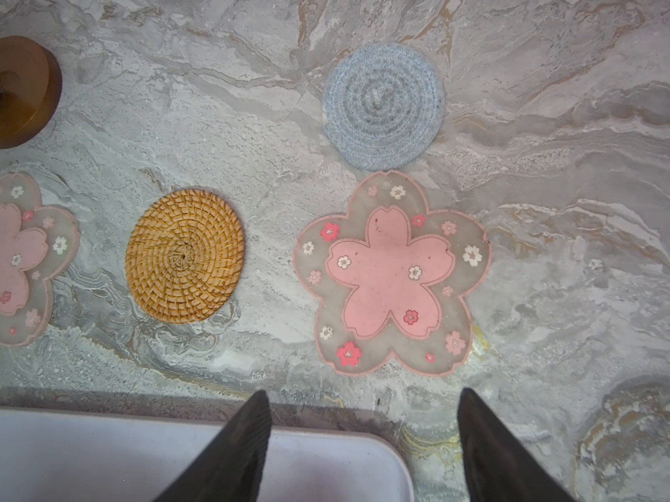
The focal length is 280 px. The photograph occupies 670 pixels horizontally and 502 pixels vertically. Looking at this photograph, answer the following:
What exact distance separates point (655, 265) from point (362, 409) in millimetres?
236

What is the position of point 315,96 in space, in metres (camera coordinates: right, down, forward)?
(-0.016, -0.130, 0.256)

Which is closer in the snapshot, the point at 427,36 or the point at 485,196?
the point at 485,196

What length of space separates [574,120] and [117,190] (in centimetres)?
40.2

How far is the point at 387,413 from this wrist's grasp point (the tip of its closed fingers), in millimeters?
133

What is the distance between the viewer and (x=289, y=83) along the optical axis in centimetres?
26.2

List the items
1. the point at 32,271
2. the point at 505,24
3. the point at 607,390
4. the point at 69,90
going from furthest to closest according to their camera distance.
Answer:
the point at 69,90
the point at 32,271
the point at 505,24
the point at 607,390

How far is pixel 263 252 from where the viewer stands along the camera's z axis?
245mm

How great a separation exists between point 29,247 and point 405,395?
35.7cm

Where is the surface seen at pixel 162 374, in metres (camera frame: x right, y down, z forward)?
(-0.141, 0.095, 0.247)

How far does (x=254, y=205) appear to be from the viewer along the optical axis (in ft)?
0.826

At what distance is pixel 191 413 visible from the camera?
238 mm

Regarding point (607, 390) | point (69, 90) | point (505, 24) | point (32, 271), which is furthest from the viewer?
point (69, 90)

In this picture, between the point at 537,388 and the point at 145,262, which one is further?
the point at 145,262

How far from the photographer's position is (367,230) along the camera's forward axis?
0.228 metres

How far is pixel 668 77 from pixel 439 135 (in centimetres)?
18.3

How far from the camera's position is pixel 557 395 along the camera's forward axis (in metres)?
0.187

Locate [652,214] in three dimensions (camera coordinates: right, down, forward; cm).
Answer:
(23.7, -2.5, 18.9)

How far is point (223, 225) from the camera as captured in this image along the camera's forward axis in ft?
0.815

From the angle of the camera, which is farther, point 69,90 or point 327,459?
point 69,90

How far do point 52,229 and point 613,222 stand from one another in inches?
18.79

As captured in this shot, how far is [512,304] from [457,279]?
43 mm

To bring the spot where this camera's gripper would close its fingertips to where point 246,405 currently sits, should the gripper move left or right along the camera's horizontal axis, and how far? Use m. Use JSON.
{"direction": "left", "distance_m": 0.036}

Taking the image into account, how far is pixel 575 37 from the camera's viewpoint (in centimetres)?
21.6

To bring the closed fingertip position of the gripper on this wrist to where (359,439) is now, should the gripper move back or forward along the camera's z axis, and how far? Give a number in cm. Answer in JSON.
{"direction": "forward", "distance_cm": 10.1}

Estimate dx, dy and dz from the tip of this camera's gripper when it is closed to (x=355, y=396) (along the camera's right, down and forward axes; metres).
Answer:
(0.007, 0.053, 0.119)

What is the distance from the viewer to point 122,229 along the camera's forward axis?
0.899 feet
